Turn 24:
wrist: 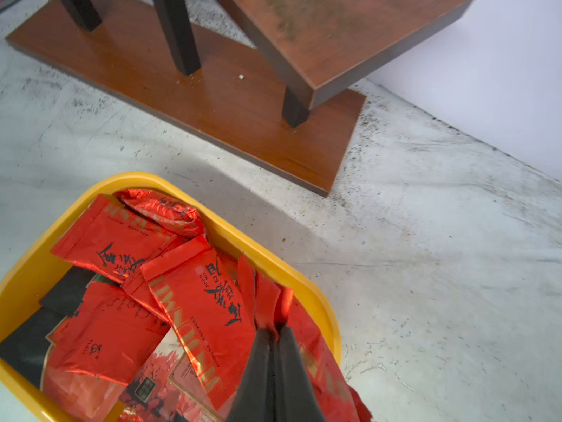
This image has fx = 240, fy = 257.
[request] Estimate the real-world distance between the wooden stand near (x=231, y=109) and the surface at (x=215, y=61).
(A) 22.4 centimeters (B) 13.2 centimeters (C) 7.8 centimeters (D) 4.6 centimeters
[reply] (C) 7.8 centimeters
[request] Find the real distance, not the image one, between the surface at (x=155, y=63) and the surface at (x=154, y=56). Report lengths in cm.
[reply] 1.2 centimeters
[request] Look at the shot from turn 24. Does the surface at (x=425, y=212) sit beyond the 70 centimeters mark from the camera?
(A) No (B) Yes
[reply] (A) No
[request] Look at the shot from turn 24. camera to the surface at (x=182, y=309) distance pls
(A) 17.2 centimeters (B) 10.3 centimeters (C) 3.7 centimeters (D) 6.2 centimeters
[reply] (A) 17.2 centimeters
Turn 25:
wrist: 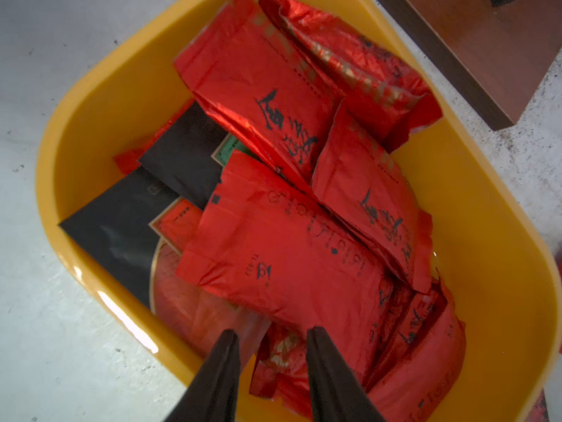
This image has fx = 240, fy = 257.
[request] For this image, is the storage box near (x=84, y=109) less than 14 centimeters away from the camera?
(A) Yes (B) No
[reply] (A) Yes
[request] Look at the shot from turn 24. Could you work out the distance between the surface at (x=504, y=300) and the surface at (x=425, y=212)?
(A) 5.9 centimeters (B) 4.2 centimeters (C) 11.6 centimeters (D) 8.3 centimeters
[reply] (C) 11.6 centimeters
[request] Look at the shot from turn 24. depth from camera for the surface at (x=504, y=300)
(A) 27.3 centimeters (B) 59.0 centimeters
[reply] (A) 27.3 centimeters
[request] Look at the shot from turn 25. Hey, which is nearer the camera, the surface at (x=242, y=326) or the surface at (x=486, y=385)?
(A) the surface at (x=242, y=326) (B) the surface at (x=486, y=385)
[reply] (A) the surface at (x=242, y=326)
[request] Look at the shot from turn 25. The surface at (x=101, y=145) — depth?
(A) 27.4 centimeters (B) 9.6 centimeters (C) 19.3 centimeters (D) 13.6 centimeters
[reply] (B) 9.6 centimeters
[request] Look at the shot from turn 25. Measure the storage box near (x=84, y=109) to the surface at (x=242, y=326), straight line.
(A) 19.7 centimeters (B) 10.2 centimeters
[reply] (B) 10.2 centimeters
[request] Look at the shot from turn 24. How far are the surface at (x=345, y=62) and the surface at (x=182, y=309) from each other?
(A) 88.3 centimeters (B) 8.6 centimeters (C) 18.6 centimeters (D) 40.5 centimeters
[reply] (C) 18.6 centimeters
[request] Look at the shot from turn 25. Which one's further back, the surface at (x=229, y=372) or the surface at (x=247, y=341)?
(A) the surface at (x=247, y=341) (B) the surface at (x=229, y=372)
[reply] (A) the surface at (x=247, y=341)
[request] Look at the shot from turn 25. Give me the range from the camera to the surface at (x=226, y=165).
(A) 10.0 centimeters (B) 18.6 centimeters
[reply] (A) 10.0 centimeters
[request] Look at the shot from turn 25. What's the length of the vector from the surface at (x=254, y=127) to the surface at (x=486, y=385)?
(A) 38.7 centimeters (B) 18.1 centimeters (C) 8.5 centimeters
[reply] (B) 18.1 centimeters
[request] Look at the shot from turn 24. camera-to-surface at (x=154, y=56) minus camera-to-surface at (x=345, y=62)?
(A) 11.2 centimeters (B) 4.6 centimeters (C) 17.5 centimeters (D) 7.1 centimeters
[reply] (C) 17.5 centimeters
